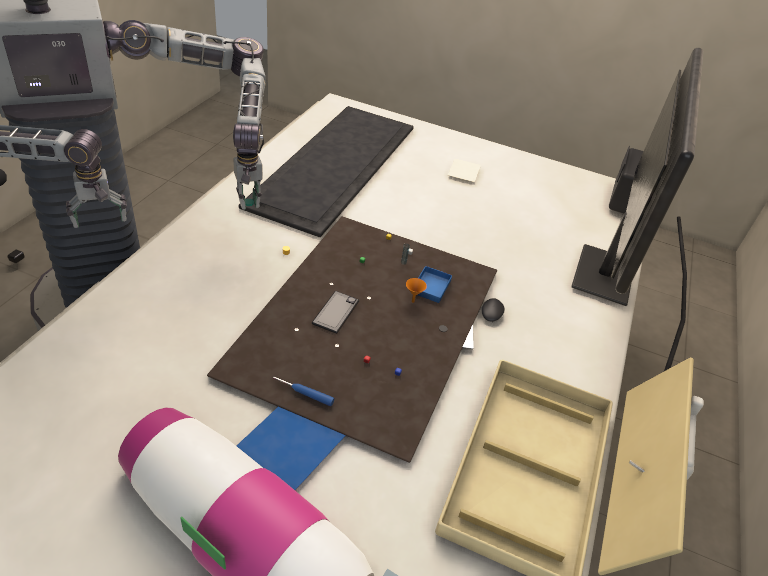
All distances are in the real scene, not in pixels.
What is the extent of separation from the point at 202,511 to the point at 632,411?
110.4 centimetres

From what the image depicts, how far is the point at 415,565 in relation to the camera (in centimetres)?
146.8

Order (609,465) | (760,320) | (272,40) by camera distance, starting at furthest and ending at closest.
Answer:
1. (272,40)
2. (760,320)
3. (609,465)

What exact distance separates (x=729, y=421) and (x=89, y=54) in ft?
9.639

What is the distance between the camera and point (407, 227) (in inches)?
95.66

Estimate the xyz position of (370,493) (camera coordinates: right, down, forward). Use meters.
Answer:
(-0.034, 0.515, 1.590)

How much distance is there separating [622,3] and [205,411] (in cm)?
296.6

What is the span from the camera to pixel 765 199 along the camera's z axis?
3.612 metres

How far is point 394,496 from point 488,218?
129.7 cm

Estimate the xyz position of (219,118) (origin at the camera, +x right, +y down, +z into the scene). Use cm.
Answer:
(-113.0, -116.5, 435.9)

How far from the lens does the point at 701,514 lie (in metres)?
2.494

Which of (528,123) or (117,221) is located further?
(528,123)

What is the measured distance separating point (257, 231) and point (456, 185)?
0.885 meters

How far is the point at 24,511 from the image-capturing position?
4.791 ft

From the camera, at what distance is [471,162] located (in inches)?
111.89

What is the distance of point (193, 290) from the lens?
6.729 feet

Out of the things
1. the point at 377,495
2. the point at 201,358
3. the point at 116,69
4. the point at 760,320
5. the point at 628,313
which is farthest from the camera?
the point at 116,69

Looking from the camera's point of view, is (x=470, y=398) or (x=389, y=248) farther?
(x=389, y=248)

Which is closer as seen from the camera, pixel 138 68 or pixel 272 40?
pixel 138 68

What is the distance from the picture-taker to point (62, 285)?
2404mm

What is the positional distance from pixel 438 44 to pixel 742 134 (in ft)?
5.837

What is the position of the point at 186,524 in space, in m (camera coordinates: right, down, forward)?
(-0.403, 0.482, 1.294)

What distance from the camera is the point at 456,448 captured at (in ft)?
5.631
